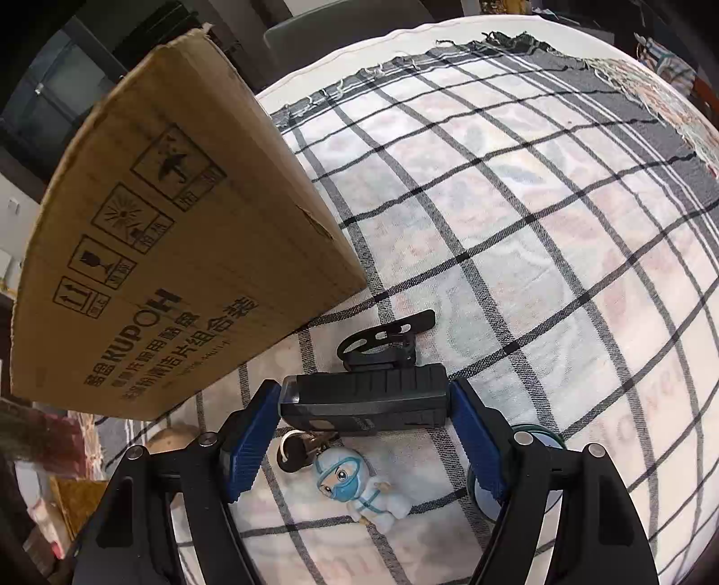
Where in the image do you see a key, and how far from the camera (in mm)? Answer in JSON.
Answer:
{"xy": [292, 452], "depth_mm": 137}

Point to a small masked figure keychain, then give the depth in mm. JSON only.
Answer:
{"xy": [359, 488], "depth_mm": 107}

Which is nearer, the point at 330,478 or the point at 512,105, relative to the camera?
the point at 330,478

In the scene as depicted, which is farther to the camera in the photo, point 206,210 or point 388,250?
point 388,250

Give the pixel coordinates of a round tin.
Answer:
(550,443)

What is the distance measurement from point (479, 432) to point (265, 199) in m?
0.101

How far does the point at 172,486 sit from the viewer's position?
0.187 feet

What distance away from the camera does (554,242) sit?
0.437 ft

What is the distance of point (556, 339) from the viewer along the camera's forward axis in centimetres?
11.8

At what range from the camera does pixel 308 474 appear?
13.6cm

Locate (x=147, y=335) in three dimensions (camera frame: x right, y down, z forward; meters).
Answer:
(-0.100, 0.012, 0.099)

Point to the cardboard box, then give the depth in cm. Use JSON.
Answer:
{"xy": [170, 251], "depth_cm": 7.4}

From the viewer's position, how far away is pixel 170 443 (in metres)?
0.139

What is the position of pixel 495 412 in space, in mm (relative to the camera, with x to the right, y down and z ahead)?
(46, 36, 84)

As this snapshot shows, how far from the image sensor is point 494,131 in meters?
0.173

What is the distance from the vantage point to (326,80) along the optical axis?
0.979 feet

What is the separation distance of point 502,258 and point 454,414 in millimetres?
91

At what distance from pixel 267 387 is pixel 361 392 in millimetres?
38

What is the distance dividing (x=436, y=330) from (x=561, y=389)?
0.247ft

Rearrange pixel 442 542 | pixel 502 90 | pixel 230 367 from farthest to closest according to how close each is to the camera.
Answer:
pixel 502 90 → pixel 230 367 → pixel 442 542

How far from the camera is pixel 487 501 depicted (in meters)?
0.091

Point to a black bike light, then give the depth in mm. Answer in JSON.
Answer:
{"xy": [364, 398], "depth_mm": 107}
